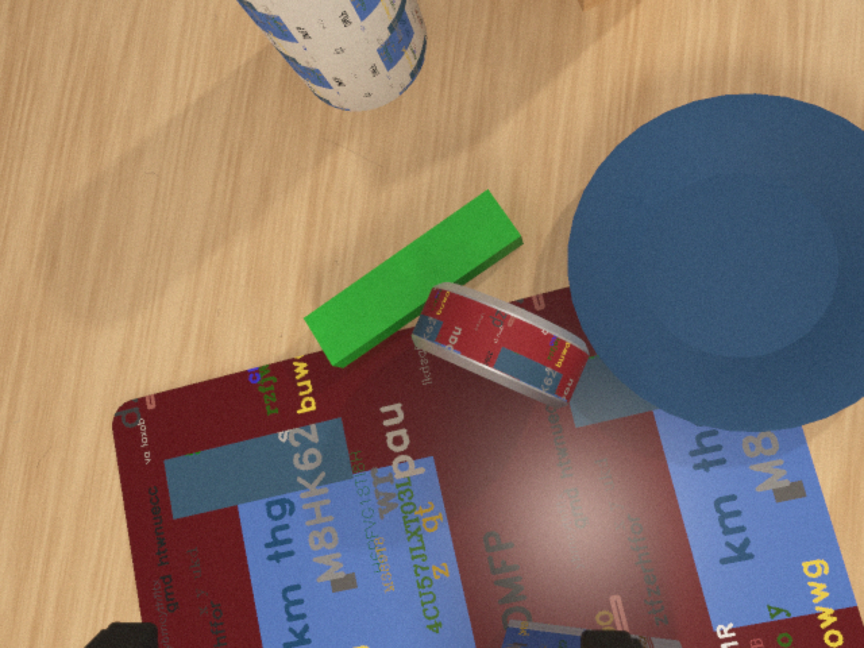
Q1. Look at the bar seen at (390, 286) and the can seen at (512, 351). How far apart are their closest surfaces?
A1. 0.3 inches

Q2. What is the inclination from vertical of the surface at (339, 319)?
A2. 90 deg

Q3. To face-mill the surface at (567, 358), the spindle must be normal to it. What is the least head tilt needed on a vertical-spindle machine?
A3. 55 deg

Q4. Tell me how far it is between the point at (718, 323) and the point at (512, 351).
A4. 5.2 inches

